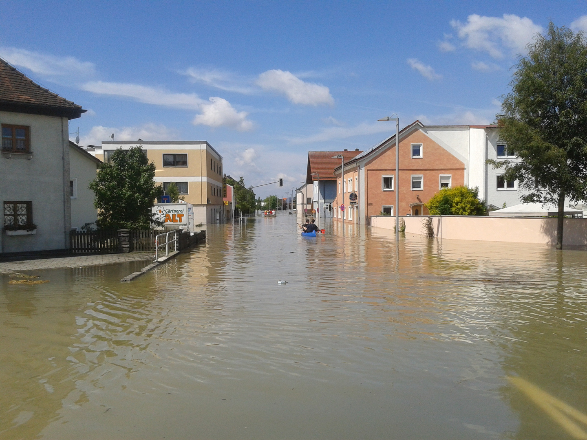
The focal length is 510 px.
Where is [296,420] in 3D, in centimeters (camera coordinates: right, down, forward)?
(3, 183, 468)

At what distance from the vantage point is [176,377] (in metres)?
5.80

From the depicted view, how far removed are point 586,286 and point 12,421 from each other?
40.1 ft

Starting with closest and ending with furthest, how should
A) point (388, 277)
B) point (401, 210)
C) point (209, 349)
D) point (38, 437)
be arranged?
point (38, 437), point (209, 349), point (388, 277), point (401, 210)

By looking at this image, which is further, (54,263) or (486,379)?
(54,263)

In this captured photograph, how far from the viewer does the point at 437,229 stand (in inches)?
1246

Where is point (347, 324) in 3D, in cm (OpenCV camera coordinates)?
(88, 170, 832)

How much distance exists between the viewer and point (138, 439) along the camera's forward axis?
431cm

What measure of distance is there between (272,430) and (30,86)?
20.9 m

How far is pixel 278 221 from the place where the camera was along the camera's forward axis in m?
72.1

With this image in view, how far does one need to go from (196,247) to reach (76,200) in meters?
8.25

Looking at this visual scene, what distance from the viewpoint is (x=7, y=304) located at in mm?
10250

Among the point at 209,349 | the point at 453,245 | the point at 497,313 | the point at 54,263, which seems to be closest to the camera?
the point at 209,349

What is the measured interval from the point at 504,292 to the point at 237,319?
20.4 feet

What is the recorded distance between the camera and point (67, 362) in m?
6.32

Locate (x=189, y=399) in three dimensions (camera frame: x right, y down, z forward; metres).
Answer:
(-1.05, 1.80, 5.16)

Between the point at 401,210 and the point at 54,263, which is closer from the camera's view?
the point at 54,263

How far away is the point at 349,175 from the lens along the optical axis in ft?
180

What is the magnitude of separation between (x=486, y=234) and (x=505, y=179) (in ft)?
17.5

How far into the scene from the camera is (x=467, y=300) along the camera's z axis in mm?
10492

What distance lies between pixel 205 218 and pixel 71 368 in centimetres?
5371

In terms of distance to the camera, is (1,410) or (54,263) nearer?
(1,410)

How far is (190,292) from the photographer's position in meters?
11.6
